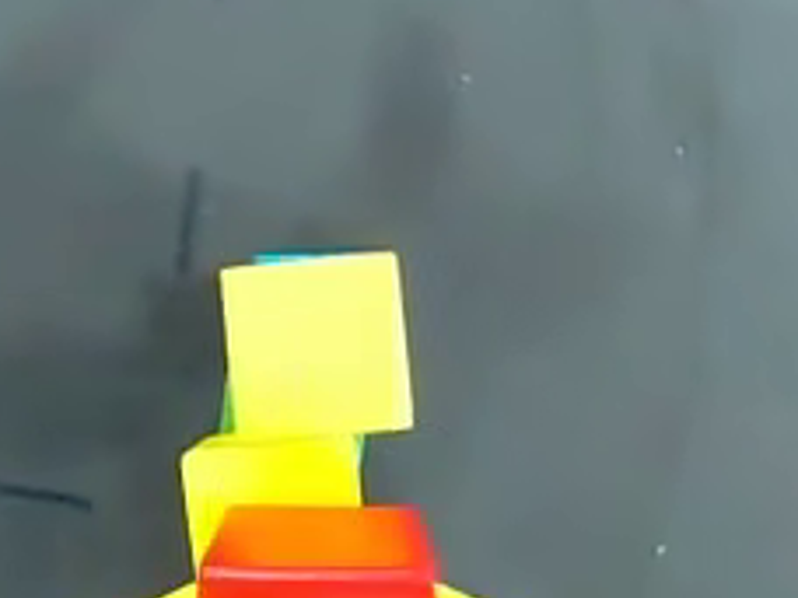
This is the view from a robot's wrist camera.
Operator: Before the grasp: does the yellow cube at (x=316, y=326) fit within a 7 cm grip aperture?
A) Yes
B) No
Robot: A
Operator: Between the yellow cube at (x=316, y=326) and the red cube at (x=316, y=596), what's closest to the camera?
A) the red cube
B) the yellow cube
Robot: A
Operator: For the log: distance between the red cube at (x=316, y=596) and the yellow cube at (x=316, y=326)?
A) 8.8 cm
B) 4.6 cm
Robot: B
